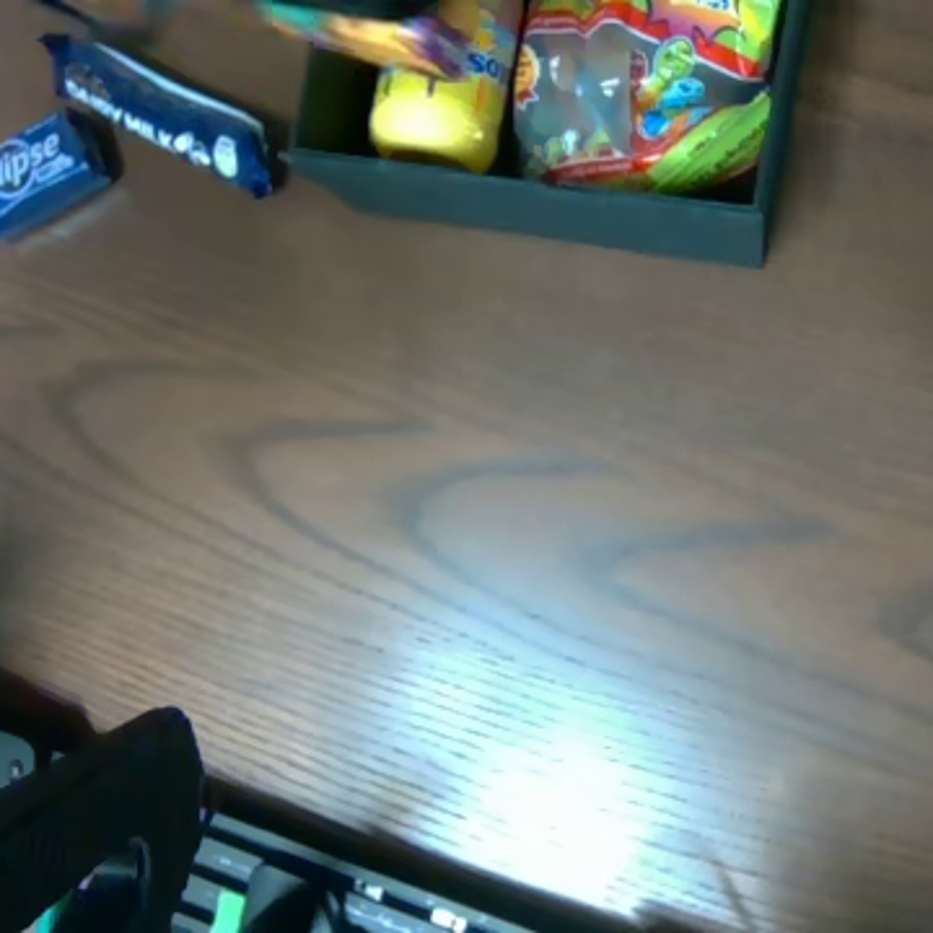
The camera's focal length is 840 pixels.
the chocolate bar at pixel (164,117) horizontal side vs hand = Left
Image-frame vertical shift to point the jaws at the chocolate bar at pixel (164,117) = Up
